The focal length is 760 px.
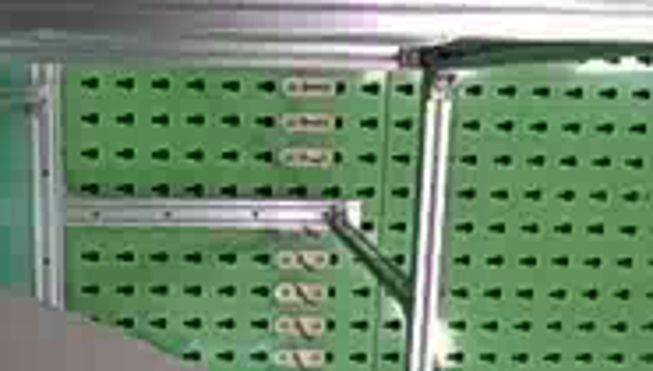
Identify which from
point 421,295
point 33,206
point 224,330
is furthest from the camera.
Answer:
point 224,330

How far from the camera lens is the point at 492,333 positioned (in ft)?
3.885

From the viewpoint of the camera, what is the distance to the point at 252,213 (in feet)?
3.602

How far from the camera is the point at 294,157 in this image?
110.8cm

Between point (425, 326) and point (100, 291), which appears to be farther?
point (100, 291)

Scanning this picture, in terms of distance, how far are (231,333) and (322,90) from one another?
38.1 centimetres

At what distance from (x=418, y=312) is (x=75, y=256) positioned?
58.5 cm

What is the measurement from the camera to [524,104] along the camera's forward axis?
1.159 m

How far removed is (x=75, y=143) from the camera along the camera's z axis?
3.448ft

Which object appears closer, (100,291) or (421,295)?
(421,295)

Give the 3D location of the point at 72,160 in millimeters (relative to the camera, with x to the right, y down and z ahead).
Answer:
(-364, -36, 1053)

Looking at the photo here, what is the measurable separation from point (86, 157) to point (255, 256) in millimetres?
284

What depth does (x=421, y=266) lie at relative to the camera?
680 millimetres

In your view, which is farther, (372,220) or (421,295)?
(372,220)

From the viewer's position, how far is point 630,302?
121.6cm

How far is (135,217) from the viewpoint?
1.070 m

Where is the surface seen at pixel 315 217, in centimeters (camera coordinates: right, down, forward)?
(-1.9, 4.6, 111.6)

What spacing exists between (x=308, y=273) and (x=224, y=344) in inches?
6.44

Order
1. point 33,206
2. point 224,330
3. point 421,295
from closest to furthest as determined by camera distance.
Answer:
point 421,295 → point 33,206 → point 224,330

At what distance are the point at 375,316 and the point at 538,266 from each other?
0.254 metres

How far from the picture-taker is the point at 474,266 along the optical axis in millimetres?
1170

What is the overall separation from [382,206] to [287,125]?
18.4 centimetres

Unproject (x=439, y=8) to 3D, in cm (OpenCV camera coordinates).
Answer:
(3.9, -6.2, 27.8)
